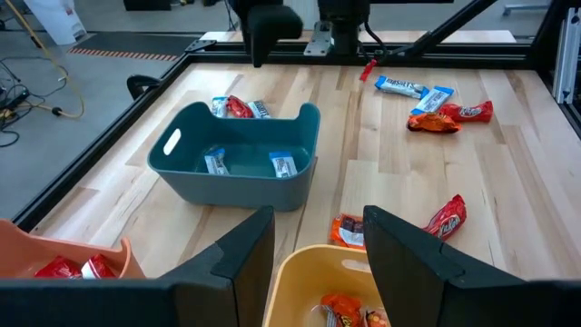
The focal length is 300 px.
**Question:** What's the sideways correction so the jaws line up with the orange basket at (29, 251)? No need to be exact.
**Answer:** 31cm left to line up with the orange basket at (29, 251).

**Question:** How far must you still advance to be level with the red candy at (463, 113)? No need to be exact.
**Answer:** Something like 36cm.

**Question:** Left of the end effector or right of it, where's the red candy at (463, 113)?
**Answer:** Pretty sure it's right.

**Question:** Looking down the gripper's axis, how far ahead of the tips is the orange basket at (29, 251)? No need to be exact.
**Answer:** 18cm or so.

